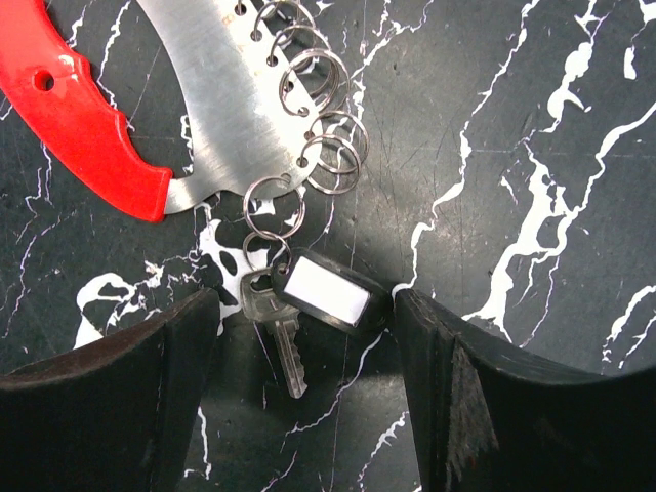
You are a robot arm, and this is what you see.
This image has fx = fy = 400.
lateral correction for the small silver key located at 279,333: Left.
the white label located at 326,292 from gripper fingertips: 7 mm.
